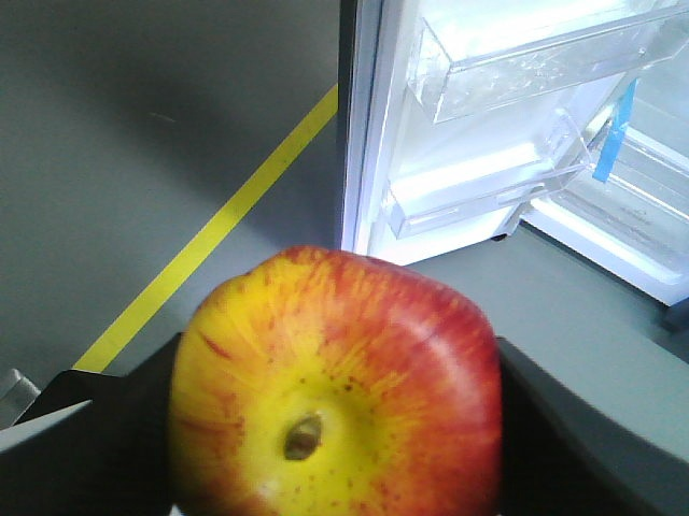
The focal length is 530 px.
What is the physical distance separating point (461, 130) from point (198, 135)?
0.819 m

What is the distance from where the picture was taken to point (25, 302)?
1131 millimetres

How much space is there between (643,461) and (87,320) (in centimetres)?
120.1

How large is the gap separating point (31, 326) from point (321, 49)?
970 mm

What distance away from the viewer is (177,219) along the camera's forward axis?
121.9 cm

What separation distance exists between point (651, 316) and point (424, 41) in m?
0.951

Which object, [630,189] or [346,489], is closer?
[346,489]

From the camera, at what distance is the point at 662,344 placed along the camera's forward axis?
1.113m

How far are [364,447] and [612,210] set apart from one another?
1.127 meters

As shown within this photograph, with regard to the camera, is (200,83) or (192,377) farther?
(200,83)

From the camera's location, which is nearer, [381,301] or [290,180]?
[381,301]

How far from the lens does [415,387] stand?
0.093 meters

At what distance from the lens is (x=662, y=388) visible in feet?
3.529

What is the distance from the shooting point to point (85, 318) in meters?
1.119

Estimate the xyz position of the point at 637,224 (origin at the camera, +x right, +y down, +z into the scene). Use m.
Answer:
(0.583, -0.028, 1.056)

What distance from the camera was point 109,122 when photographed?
4.366 ft

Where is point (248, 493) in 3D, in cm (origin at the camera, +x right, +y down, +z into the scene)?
(-1.6, 4.3, 8.9)

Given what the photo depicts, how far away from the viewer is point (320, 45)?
56.87 inches

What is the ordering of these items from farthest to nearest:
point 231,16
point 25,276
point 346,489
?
point 231,16 → point 25,276 → point 346,489

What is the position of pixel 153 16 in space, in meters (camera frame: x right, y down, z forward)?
(-0.530, -0.619, 1.486)

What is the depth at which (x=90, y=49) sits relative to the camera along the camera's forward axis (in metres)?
1.431

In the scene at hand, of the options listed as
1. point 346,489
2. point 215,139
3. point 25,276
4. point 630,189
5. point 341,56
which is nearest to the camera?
point 346,489

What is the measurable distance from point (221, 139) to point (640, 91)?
35.66 inches
